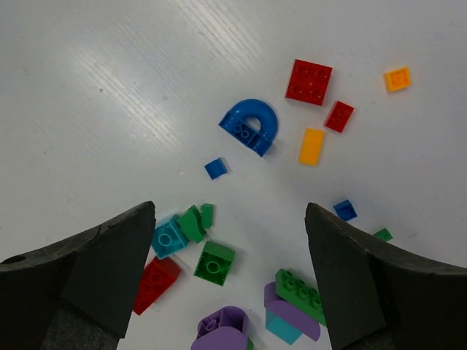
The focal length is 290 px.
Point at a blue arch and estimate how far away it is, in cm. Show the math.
Position in the image: (250, 126)
Edge pixels: (232, 106), (274, 138)
Span in pixels = √((274 - 232)² + (138 - 106)²) = 53 px
Physical span ≈ 4.7 cm
Depth = focal length · physical span / span in pixels = 290 · 4.7 / 53 = 25.7 cm
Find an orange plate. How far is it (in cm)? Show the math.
Position in the image: (312, 146)
Edge pixels: (307, 165), (315, 129)
Span in pixels = √((315 - 307)² + (165 - 129)²) = 37 px
Physical span ≈ 3.3 cm
Depth = focal length · physical span / span in pixels = 290 · 3.3 / 37 = 25.9 cm
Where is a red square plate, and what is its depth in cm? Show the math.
Position in the image: (309, 81)
Edge pixels: (289, 78), (327, 87)
Span in pixels = √((327 - 289)² + (87 - 78)²) = 39 px
Physical span ≈ 3.2 cm
Depth = focal length · physical span / span in pixels = 290 · 3.2 / 39 = 23.8 cm
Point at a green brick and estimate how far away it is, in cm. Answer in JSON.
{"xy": [213, 262], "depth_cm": 28.7}
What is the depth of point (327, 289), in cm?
11.0
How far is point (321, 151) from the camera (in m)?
0.265
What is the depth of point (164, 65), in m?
0.261
